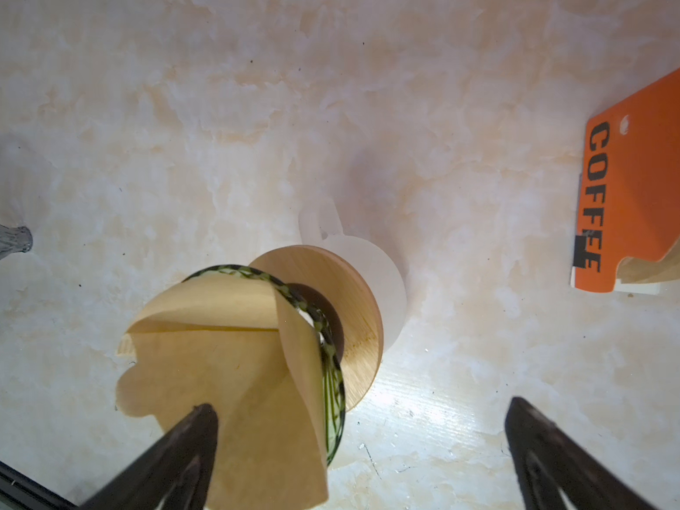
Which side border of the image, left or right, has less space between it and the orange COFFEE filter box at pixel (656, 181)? Right.
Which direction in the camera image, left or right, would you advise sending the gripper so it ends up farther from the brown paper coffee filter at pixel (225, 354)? Right.
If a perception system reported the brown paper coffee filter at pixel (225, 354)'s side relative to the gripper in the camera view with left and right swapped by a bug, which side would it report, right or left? Right.
